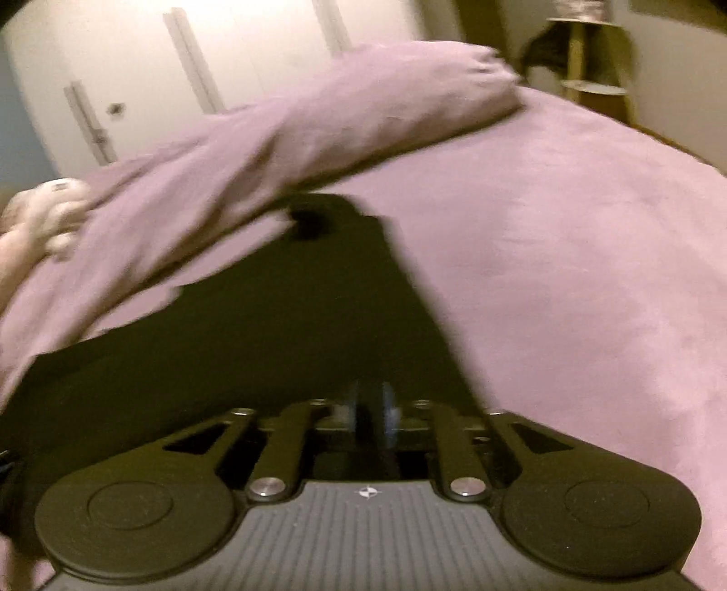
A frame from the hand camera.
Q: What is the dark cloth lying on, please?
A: A bed with pink bedding.
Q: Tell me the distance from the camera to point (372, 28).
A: 141.1 cm
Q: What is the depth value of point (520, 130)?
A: 41.7 cm
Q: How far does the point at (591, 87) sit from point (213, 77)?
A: 211.8 cm
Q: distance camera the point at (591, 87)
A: 125.7 cm
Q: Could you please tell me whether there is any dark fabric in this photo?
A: Yes, a dark piece of fabric is lying in view.
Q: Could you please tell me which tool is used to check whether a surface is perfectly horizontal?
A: A spirit level.
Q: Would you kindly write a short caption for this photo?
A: A robotic gripper is held over a dark garment or cloth on a pink bed.
